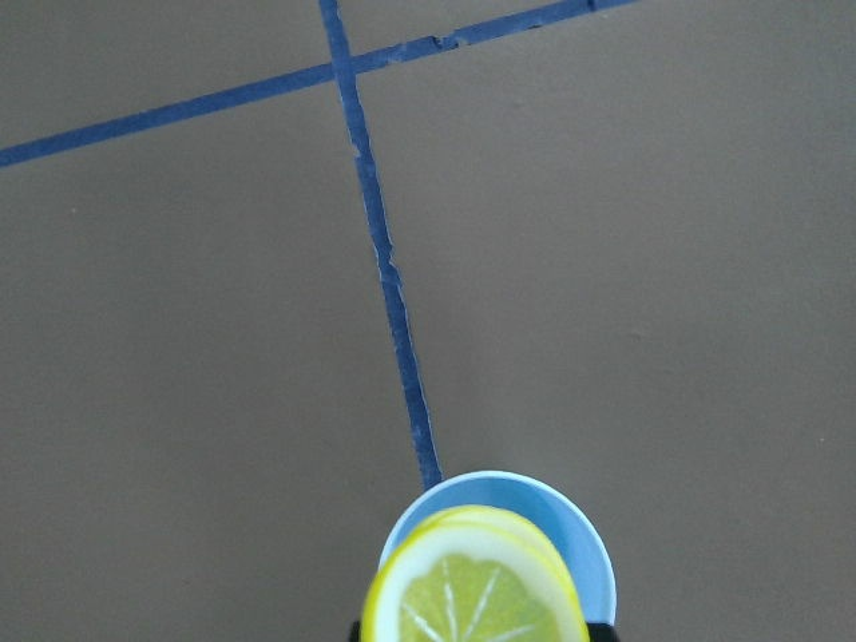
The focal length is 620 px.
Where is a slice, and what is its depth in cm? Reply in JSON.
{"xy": [462, 582], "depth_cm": 12.5}
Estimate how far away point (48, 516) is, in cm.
30.1
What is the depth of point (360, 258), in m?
0.302
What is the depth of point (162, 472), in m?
0.299
